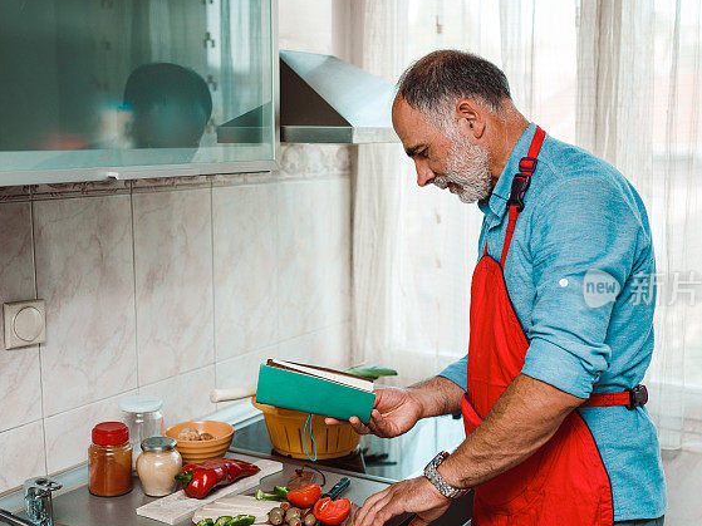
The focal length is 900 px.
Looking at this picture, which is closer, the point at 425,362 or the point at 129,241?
the point at 129,241

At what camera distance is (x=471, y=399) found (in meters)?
1.66

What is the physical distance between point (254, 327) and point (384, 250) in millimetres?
521

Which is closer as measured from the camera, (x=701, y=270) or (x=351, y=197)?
(x=701, y=270)

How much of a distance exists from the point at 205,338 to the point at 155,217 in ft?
1.16

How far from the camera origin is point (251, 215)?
2.38m

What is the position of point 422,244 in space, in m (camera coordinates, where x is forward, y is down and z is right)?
(2.68, -0.06, 0.21)

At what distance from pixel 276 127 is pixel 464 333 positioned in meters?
1.04

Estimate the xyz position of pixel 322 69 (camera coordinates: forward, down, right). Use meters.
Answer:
(2.14, -0.46, -0.07)

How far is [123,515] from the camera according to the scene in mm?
1714

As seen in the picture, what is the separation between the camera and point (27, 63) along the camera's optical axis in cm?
131

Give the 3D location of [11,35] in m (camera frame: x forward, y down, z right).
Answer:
(1.28, -0.32, -0.48)

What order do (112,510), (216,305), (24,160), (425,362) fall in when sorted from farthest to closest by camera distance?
(425,362), (216,305), (112,510), (24,160)

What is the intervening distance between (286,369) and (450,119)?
58 centimetres

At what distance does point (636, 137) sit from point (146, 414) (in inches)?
54.9

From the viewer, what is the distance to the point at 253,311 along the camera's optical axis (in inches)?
95.0

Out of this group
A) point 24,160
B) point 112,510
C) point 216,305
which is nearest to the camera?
point 24,160

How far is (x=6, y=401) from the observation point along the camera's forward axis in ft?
5.68

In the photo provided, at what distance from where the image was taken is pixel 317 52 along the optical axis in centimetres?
257

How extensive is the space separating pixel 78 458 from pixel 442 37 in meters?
1.51

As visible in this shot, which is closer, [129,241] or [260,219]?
[129,241]

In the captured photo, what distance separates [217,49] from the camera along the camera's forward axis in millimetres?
1709

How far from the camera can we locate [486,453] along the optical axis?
142 cm
